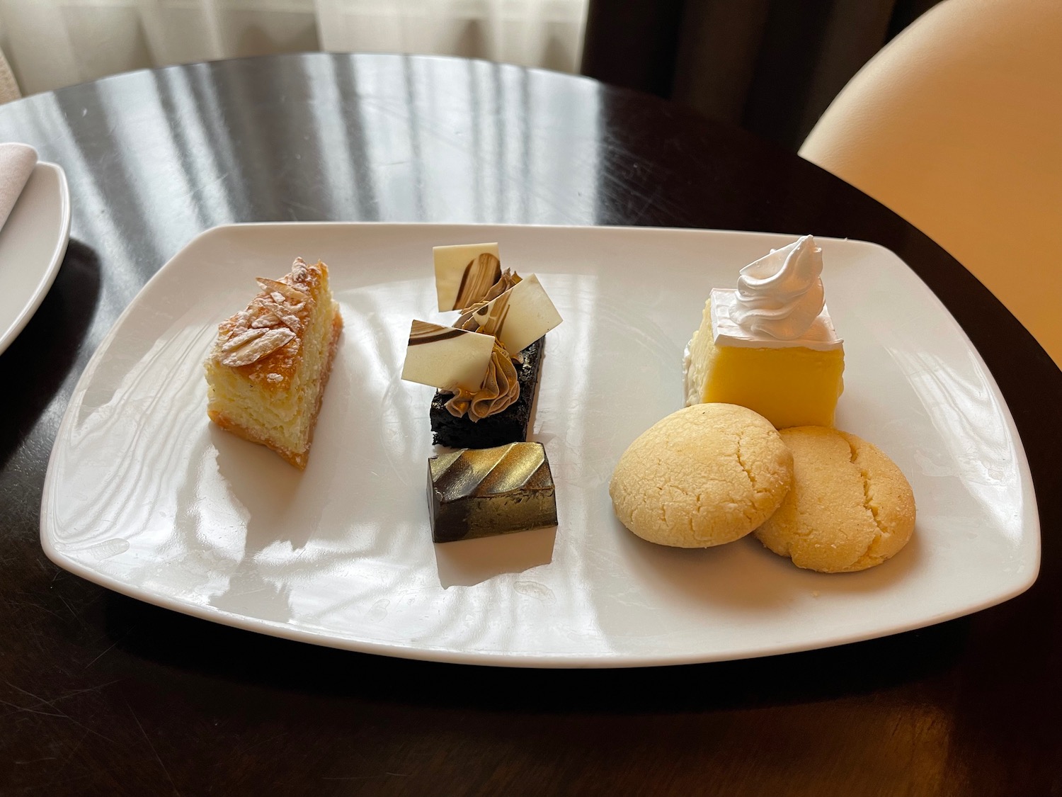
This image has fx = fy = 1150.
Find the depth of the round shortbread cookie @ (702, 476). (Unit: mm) 326
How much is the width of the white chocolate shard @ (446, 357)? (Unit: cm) 2.6
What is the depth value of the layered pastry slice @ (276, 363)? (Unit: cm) 35.7
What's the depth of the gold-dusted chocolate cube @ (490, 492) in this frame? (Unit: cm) 33.5
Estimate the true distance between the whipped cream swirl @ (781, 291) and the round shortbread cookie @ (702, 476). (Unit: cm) 6.6
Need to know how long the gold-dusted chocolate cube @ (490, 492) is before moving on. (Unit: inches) 1.5
